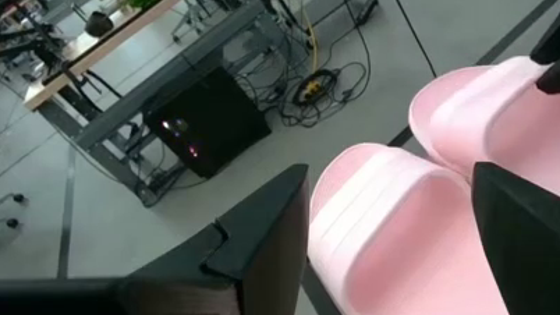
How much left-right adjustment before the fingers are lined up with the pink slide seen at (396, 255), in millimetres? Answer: Roughly 16 millimetres right for the pink slide seen at (396, 255).
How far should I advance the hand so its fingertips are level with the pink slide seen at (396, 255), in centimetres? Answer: 10.0 centimetres forward.
